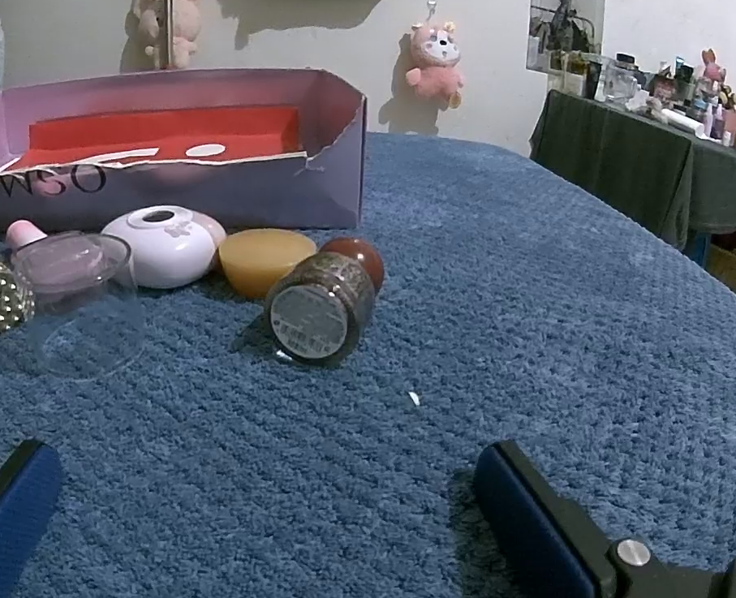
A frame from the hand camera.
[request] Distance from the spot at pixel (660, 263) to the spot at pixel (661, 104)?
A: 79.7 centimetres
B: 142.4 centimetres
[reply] B: 142.4 centimetres
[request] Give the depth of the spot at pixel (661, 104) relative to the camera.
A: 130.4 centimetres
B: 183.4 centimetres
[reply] A: 130.4 centimetres
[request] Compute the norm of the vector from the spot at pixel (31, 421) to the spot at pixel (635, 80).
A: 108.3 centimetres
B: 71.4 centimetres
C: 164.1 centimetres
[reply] C: 164.1 centimetres
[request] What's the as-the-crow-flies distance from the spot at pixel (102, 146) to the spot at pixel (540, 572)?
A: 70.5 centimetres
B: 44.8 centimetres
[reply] B: 44.8 centimetres
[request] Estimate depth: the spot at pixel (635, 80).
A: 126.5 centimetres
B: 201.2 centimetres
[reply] A: 126.5 centimetres
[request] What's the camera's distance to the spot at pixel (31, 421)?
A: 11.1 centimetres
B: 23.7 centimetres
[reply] A: 11.1 centimetres
